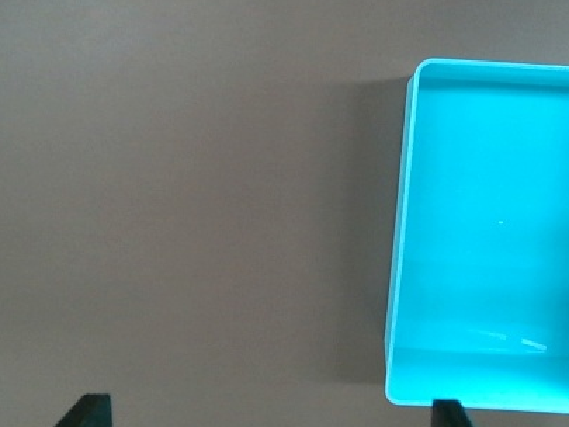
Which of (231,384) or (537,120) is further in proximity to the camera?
(231,384)

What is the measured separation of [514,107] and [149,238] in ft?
1.346

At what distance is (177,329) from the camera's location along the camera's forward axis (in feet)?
2.043

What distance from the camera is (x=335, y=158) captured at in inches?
22.42

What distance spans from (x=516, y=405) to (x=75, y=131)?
20.64 inches

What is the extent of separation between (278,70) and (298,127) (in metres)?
0.060

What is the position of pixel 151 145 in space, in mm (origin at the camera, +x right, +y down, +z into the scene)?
(-140, -72, 580)

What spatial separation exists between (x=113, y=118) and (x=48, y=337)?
0.870 feet

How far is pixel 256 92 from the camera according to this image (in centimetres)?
56.0

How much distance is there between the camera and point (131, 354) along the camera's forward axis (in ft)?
2.077

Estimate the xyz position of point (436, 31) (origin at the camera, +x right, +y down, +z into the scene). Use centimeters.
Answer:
(15.2, -18.3, 53.5)

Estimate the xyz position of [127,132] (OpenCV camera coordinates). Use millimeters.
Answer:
(-164, -85, 578)

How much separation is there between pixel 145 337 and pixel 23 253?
0.164m

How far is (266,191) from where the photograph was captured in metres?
0.582

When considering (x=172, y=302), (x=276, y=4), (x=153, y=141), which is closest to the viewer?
(x=276, y=4)

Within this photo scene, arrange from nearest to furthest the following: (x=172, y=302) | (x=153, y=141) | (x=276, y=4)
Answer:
(x=276, y=4), (x=153, y=141), (x=172, y=302)

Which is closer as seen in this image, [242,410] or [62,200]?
[62,200]

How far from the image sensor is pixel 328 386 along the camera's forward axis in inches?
24.65

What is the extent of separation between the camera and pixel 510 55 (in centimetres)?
53.5

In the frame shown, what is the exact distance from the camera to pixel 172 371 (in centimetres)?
63.5

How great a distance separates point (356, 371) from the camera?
2.034 ft

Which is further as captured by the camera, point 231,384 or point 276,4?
point 231,384

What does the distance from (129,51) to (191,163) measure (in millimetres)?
129
